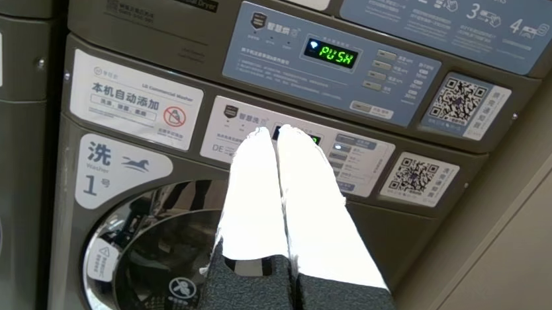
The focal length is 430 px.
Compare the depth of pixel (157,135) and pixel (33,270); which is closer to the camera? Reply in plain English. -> Pixel (157,135) sits closer.
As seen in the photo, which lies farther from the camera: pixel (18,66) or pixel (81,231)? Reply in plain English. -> The farther one is pixel (81,231).
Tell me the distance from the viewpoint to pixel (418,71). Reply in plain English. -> It's 60.7 centimeters away.
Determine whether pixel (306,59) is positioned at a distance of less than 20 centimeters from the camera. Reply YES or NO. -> NO.
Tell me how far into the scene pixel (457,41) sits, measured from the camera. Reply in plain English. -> Roughly 58.9 centimeters from the viewpoint.
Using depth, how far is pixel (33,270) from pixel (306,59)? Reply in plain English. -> They're about 70.8 centimeters apart.
